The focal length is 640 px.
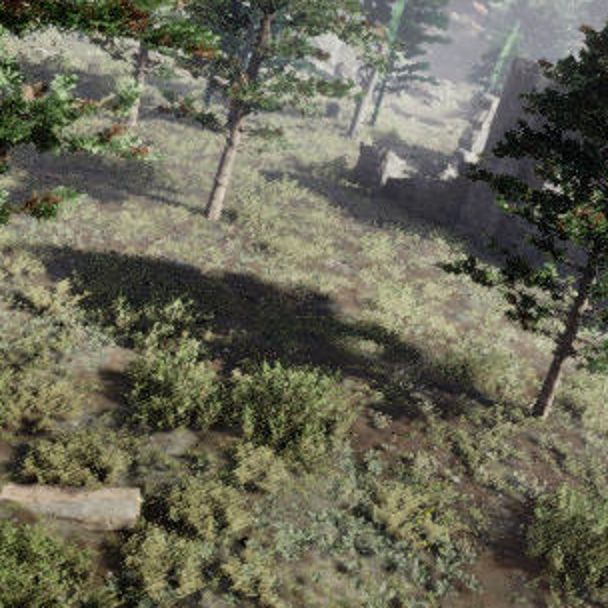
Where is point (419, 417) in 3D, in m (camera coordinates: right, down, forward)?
(2.00, 1.94, 11.05)

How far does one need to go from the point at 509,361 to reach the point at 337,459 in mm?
5953

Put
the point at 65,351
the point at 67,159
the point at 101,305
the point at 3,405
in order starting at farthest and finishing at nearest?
the point at 67,159
the point at 101,305
the point at 65,351
the point at 3,405

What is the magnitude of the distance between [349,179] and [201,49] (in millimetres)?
17262

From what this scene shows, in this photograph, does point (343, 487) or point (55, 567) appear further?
point (343, 487)

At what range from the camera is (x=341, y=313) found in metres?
14.0

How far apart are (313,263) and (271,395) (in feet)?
23.6

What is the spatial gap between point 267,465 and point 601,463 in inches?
242

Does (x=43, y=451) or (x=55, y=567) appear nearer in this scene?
(x=55, y=567)

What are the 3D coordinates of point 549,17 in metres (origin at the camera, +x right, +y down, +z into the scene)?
(25.96, -30.38, 65.71)

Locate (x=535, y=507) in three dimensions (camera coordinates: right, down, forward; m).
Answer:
(3.44, 3.00, 9.47)

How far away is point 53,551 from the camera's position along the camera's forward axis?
6.41m

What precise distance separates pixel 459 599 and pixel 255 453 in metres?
3.08

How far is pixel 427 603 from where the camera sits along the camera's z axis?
298 inches

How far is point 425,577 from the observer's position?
7.97 m

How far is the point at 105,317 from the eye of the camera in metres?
11.3

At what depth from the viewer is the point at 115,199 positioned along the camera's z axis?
1746cm

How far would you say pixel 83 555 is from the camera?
6847mm

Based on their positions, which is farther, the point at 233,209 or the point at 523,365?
the point at 233,209

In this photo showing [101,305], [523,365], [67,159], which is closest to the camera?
[101,305]

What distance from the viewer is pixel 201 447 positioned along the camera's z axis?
28.7 feet

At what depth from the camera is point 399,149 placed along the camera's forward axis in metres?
32.4

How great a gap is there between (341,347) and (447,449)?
305 cm
